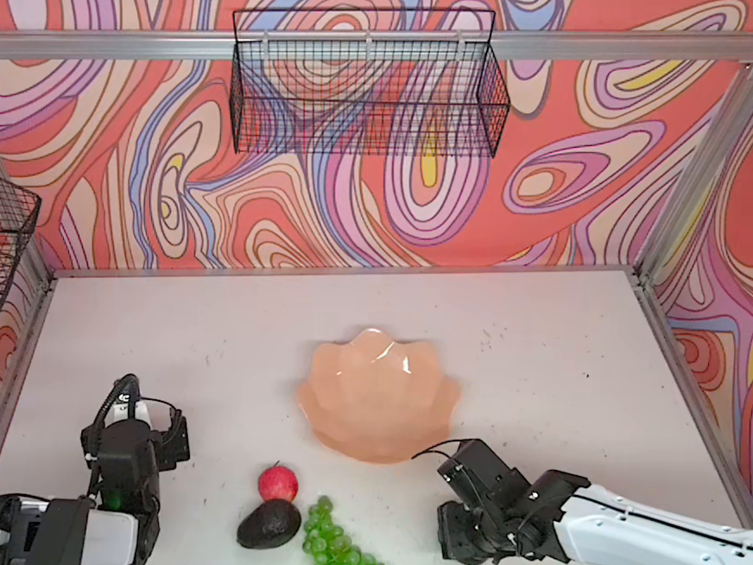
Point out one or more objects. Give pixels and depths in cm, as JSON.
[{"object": "dark avocado", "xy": [270, 523], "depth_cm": 85.4}]
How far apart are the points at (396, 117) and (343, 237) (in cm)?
26.3
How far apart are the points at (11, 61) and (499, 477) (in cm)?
90.2
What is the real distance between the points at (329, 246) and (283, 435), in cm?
41.2
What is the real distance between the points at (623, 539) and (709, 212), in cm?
78.8
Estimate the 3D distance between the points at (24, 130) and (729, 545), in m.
1.084
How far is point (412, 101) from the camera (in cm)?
102.4
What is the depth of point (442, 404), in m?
1.015
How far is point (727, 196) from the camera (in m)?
1.053
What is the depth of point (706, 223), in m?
1.109
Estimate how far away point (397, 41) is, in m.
0.905
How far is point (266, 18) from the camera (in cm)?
91.7
